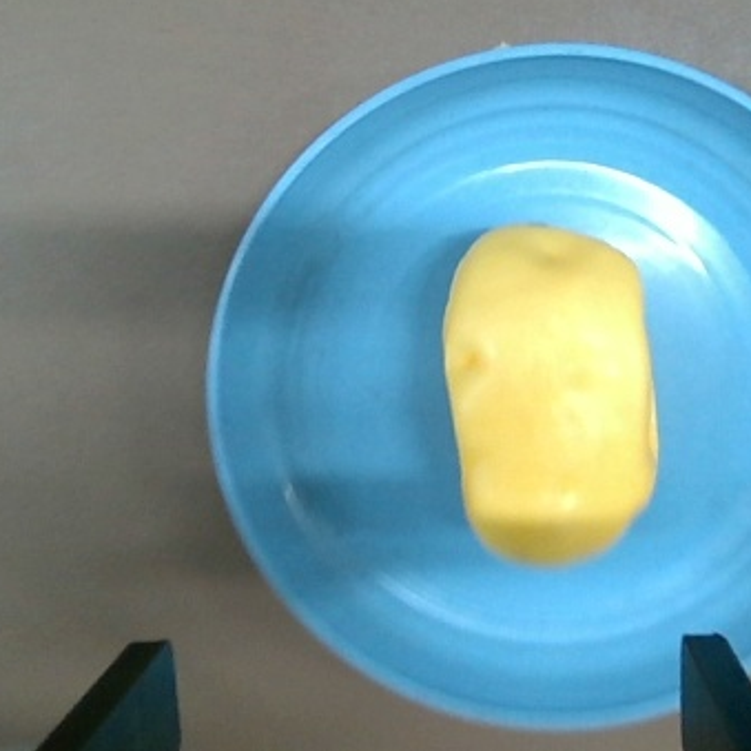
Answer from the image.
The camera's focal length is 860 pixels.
[request] If x were measured rightward from the left edge, which of the potato and the image centre would have the higher x, the object or the centre?
[reply] the object
[request] If a pan meant to centre the potato went the wrong way, which edge of the view would the potato drift toward, right or left?
[reply] right
